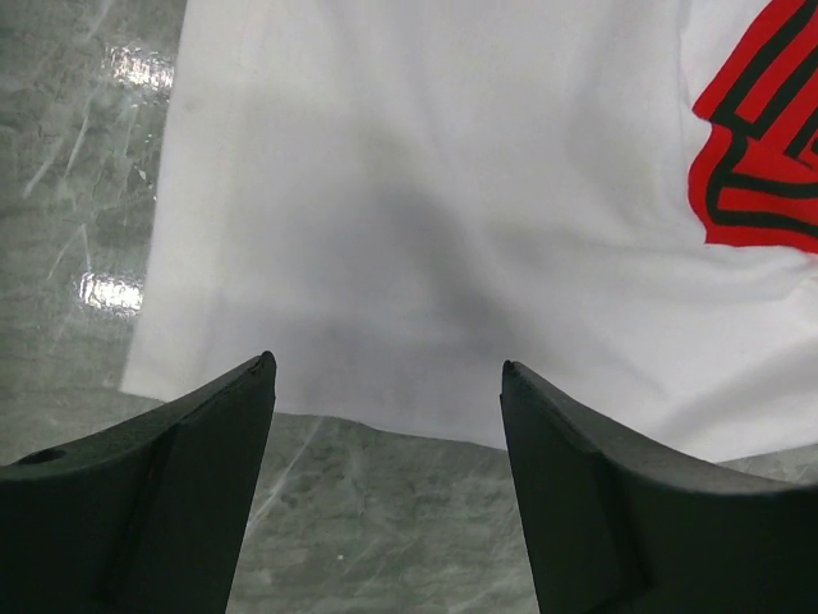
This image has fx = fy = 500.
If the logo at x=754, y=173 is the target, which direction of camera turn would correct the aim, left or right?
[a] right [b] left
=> a
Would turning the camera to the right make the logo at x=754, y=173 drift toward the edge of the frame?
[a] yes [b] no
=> b
